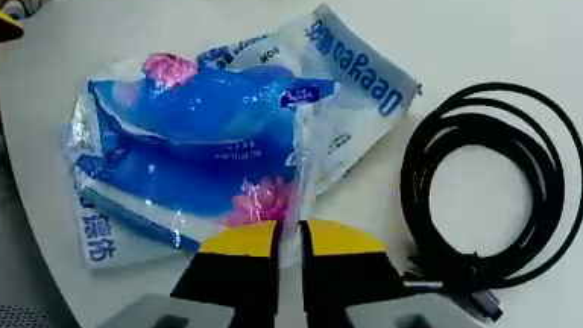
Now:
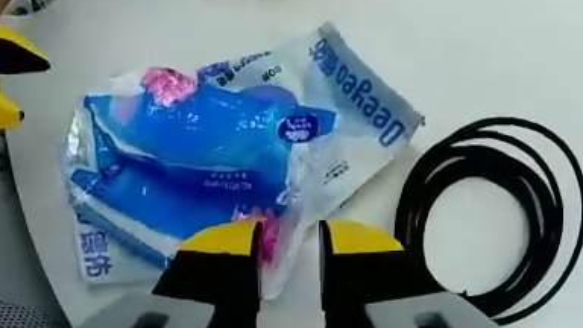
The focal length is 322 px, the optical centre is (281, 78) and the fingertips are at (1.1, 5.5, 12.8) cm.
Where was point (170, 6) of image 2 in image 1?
out of view
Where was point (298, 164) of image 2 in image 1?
[303, 125]
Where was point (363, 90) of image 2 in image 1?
[360, 64]
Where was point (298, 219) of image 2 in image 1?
[304, 187]
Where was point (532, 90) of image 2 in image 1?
[523, 61]
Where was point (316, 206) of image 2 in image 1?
[323, 172]
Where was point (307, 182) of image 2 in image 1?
[314, 143]
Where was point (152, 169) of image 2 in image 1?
[159, 149]
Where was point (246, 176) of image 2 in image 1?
[254, 144]
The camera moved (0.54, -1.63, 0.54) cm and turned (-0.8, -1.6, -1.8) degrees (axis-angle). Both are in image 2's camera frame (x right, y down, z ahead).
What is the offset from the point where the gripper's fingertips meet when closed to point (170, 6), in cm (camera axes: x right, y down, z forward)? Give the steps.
In image 1: out of view, so can't triangulate
Depth by eye: about 30.0 cm
Right of the camera: about -11.0 cm
Down from the camera: about -7.1 cm
From the fingertips = (right, down, depth) - fingertips = (-11.0, -7.1, 30.0) - (1.1, 5.5, 12.8) = (-12.1, -12.6, 17.2) cm
If I closed now, would that point be between the fingertips? no
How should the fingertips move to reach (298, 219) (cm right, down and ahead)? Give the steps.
In image 1: (304, 187)
Lens distortion: too large to triangulate
Depth by eye: about 14.5 cm
Right of the camera: about 0.8 cm
Down from the camera: about 6.8 cm
From the fingertips = (right, down, depth) - fingertips = (0.8, 6.8, 14.5) - (1.1, 5.5, 12.8) = (-0.3, 1.3, 1.7) cm
If I closed now, would that point be between the fingertips? no
